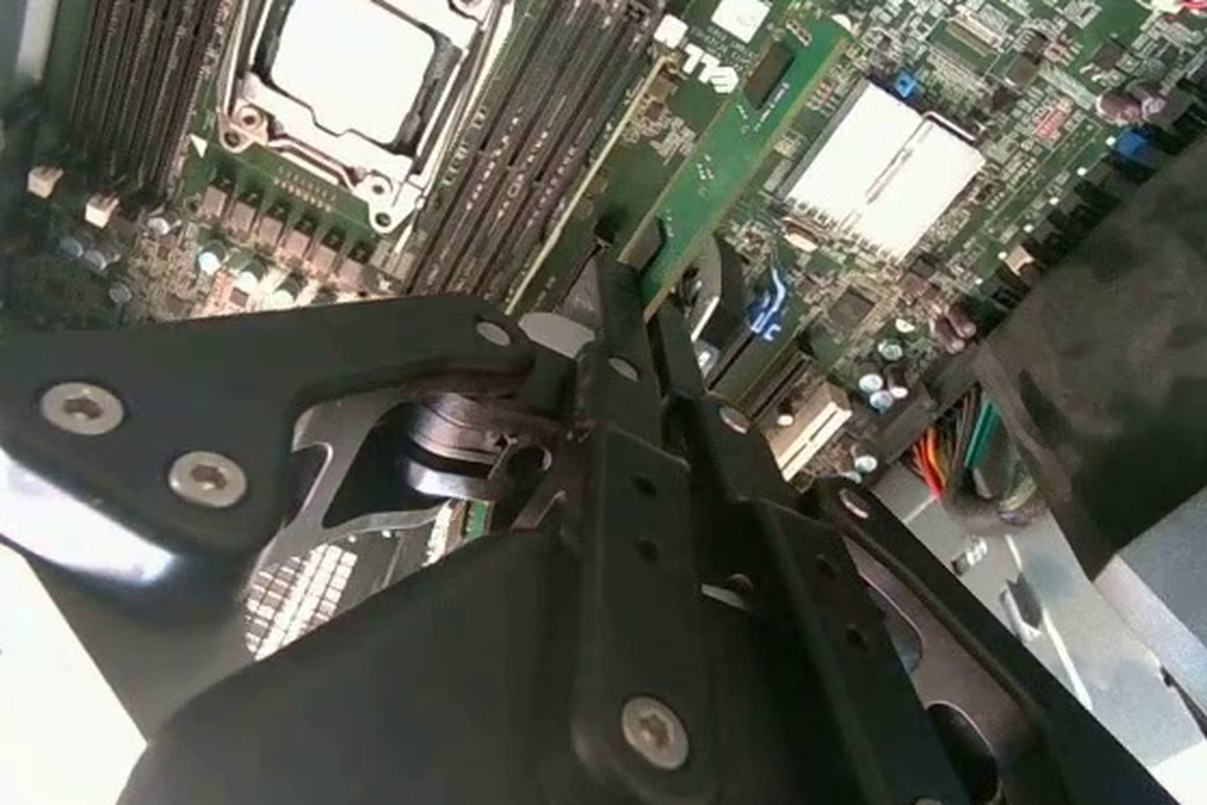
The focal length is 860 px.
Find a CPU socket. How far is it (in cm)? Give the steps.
Position in the image: (370, 35)
Edge pixels: (238, 13), (473, 99)
Span in the image = √((473 - 238)² + (99 - 13)²) = 250 px
Real span ≈ 7.6 cm
Depth = focal length · real span / span in the image = 860 · 7.6 / 250 = 26.1 cm
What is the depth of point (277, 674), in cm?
6.4
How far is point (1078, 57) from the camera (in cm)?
24.4
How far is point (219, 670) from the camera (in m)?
0.07
